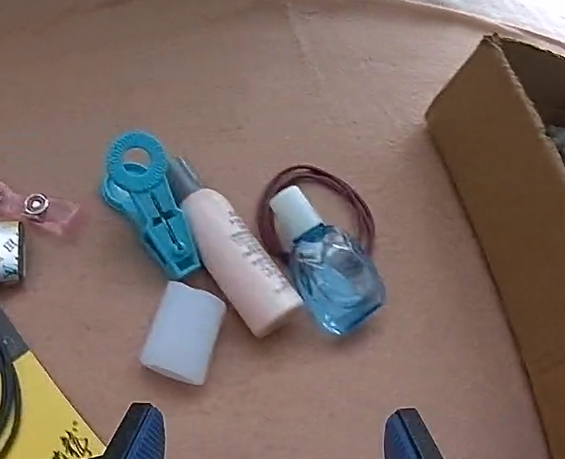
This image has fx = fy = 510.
<question>I'm trying to figure out how much farther back the spot at (122, 7) is than the spot at (302, 385). Any idea in cm? Return JSON.</question>
<answer>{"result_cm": 7.0}</answer>
<question>Estimate how far from the lens the spot at (353, 359) is. In cm, please. Return JSON.</question>
<answer>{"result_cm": 18.5}</answer>
<question>Camera-to-spot at (371, 45) range in cm? Return JSON.</question>
<answer>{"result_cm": 29.2}</answer>
<question>Compare the spot at (332, 427) with the spot at (316, 144): which one is closer to the camera? Return JSON.</question>
<answer>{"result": "spot at (332, 427)"}</answer>
<question>From where this photo was taken, how far away is the spot at (211, 11) in cm? Return JSON.</question>
<answer>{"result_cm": 26.1}</answer>
<question>How far is the spot at (371, 45) from the spot at (122, 7) in cm? Return JSON.</question>
<answer>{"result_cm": 14.6}</answer>
